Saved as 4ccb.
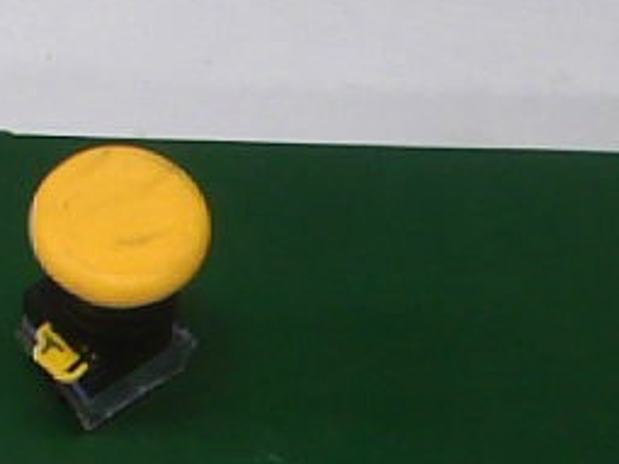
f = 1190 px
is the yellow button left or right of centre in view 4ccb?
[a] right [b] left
b
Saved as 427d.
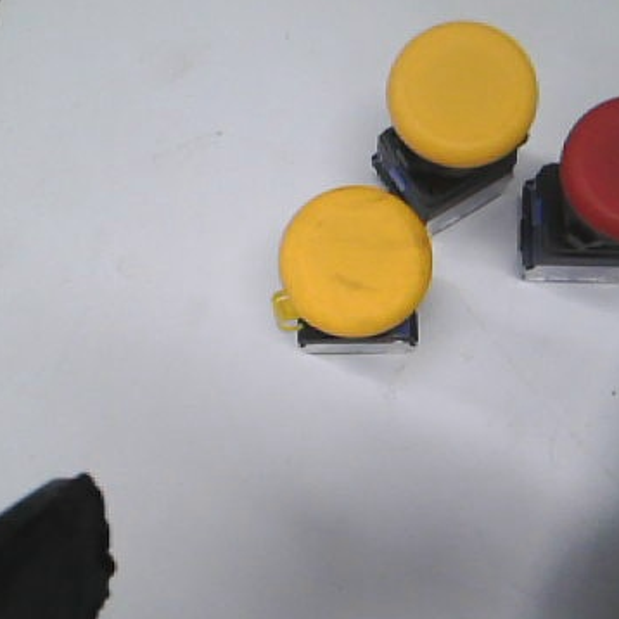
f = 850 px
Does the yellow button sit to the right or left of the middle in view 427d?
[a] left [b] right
b
